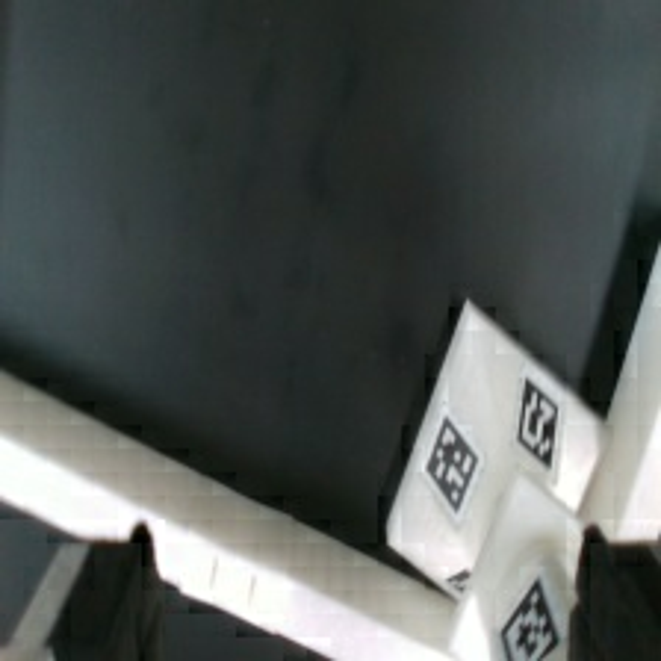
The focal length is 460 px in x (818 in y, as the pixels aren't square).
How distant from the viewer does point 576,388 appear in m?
0.25

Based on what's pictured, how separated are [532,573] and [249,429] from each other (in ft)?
0.48

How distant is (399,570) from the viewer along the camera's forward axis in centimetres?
26.8

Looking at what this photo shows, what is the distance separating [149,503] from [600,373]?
0.778 ft

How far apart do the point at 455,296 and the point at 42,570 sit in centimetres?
25.0

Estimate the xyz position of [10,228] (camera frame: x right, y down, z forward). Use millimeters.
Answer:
(-163, -27, 235)

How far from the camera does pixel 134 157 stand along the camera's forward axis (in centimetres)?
22.8

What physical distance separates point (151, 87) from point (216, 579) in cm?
13.9

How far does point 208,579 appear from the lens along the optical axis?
235 mm

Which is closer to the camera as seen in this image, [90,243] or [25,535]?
[90,243]

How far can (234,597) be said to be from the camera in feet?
0.78

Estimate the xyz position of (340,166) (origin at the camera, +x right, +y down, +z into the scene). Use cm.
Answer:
(0.3, -4.4, 22.8)

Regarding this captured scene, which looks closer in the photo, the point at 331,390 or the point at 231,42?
the point at 231,42

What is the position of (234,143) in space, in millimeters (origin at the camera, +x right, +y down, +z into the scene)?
(-49, -50, 226)

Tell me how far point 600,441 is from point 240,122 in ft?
0.67

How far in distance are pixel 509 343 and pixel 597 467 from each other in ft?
0.20

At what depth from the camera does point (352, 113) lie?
223 mm

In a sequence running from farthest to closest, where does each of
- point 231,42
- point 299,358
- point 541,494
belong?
point 299,358 → point 231,42 → point 541,494

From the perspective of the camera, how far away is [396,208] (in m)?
0.23

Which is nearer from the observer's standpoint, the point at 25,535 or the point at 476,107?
the point at 476,107

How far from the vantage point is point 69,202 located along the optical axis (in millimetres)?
232

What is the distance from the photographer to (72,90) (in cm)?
22.2

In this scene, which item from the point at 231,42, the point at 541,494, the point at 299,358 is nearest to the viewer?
the point at 541,494
